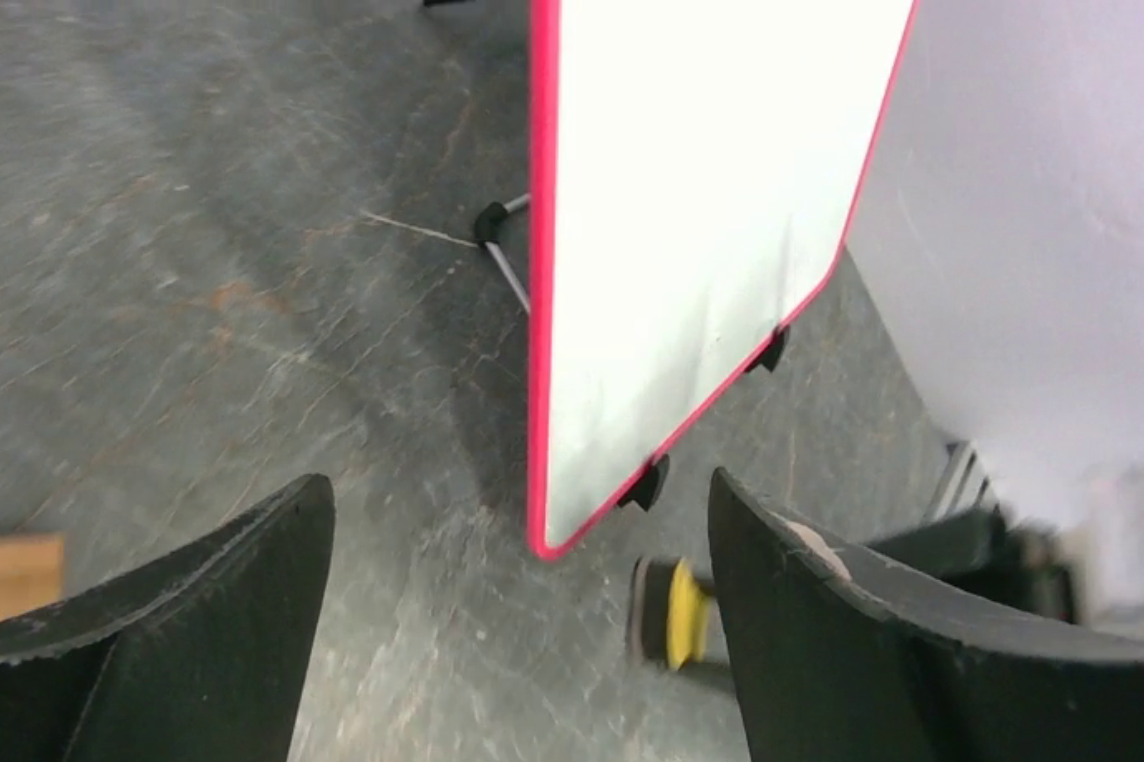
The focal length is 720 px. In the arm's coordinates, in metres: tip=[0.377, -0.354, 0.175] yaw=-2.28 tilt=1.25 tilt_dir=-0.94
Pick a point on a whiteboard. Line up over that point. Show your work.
Whiteboard: pixel (708, 100)
Spot straight below the gripper: (279, 549)
Offset right in the image ~ 0.095 m
Offset up in the image ~ 0.153 m
Image right, in the arm's axes = (cos(yaw), sin(yaw)) = (cos(-2.28), sin(-2.28)) = (-0.651, -0.759)
Image up, in the arm's axes = (-sin(yaw), cos(yaw)) = (0.759, -0.651)
Move = offset right * image right + offset up * image up = 0.095 * (-0.651, -0.759) + 0.153 * (0.759, -0.651) = (0.054, -0.172) m
Target = tip + move = (0.377, -0.354) + (0.054, -0.172) = (0.431, -0.526) m
Length of the move = sqrt(0.054**2 + (-0.172)**2) = 0.180 m
Lined up before moving (within 0.02 m)? 0.180 >= 0.02, so no
